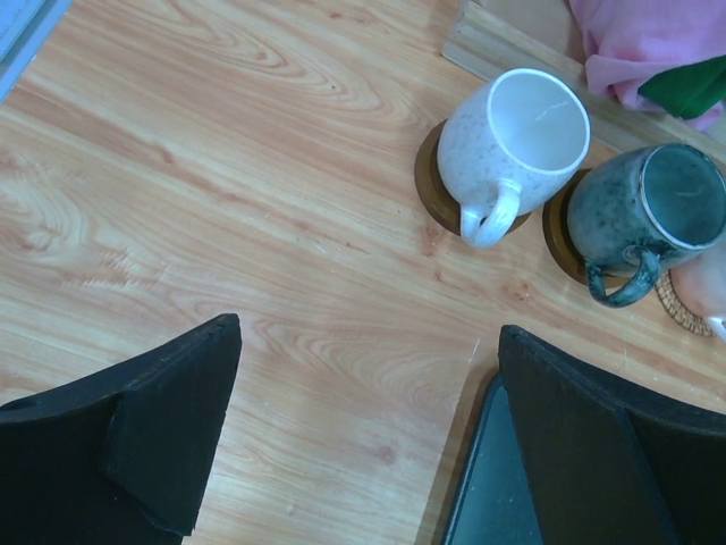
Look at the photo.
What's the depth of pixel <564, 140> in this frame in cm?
31.7 cm.

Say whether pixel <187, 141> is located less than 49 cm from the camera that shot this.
Yes.

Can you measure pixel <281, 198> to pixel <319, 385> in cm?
14.3 cm.

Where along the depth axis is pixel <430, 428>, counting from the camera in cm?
33.3 cm.

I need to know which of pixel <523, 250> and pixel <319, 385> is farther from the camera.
Pixel <523, 250>.

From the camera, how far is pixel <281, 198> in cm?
33.9 cm.

